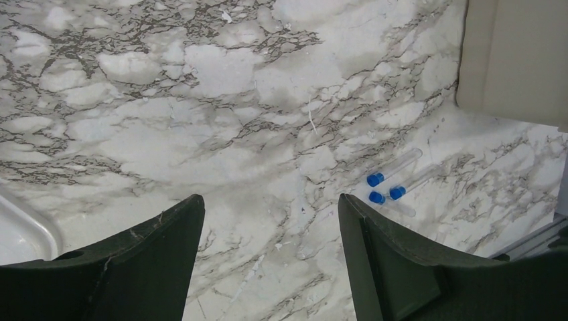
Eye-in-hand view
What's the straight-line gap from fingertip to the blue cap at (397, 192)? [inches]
around 10.0 inches
